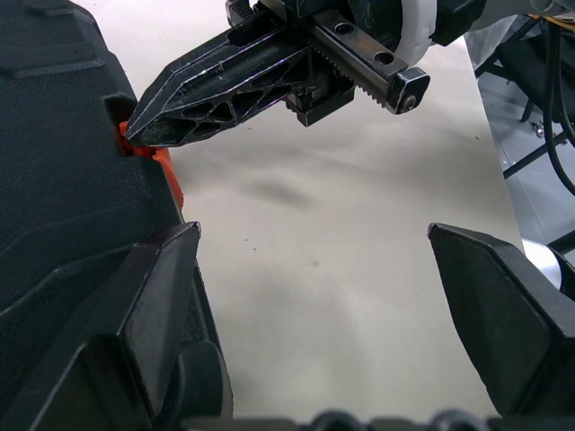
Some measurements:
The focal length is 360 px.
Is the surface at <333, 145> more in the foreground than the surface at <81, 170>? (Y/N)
N
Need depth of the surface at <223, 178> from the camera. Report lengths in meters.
around 0.181m
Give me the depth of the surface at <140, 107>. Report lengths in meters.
around 0.120m
